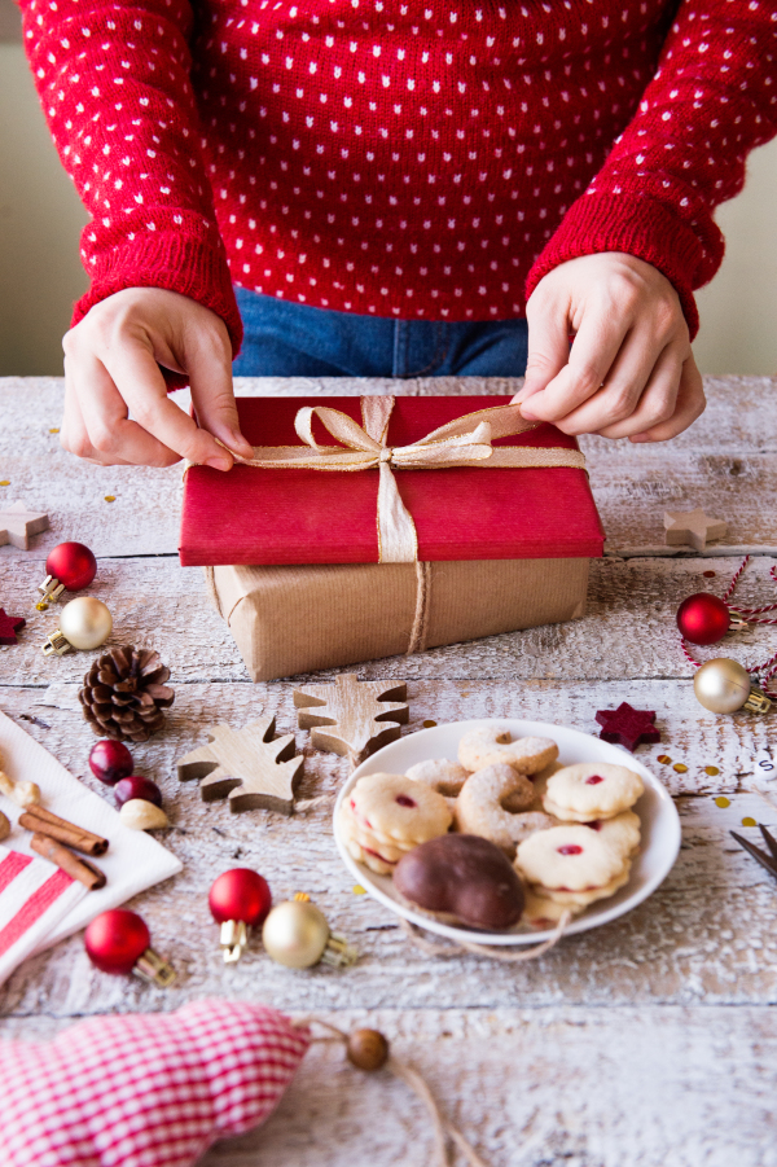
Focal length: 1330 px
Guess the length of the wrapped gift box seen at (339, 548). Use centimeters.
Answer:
about 25.8 centimetres
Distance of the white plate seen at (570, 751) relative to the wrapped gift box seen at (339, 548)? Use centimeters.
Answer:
about 18.2 centimetres
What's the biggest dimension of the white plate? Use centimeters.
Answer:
about 17.7 centimetres
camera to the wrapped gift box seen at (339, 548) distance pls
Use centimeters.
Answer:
about 79.3 centimetres
